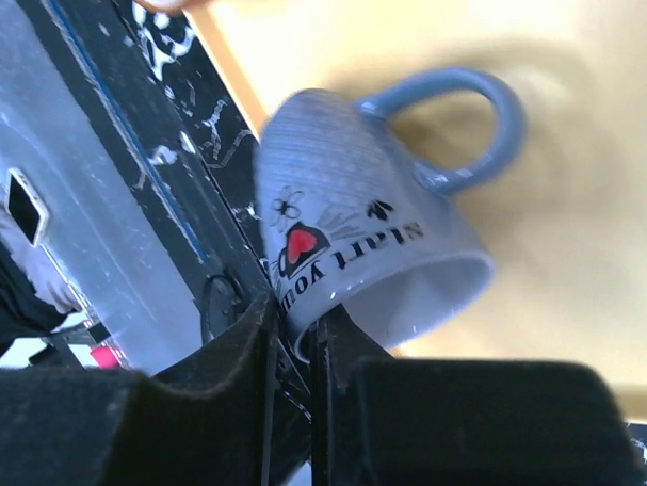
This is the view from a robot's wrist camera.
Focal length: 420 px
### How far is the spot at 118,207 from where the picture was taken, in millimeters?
Around 400 millimeters.

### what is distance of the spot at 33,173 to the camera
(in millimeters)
Around 528 millimeters.

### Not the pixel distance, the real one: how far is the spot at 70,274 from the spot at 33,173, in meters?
Around 0.193 meters.

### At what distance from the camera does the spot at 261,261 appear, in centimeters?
Around 28.6 centimeters.

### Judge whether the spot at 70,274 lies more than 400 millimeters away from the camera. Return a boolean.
True

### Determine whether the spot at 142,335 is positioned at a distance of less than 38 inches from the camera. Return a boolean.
True

